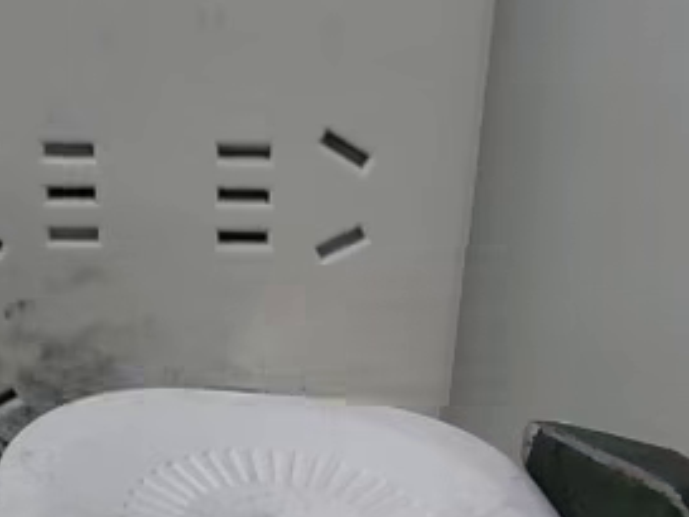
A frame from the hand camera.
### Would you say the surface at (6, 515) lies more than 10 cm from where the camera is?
No.

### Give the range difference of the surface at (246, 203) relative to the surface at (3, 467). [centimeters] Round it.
3

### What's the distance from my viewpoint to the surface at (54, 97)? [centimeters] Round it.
12

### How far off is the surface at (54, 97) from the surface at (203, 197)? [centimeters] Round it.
2

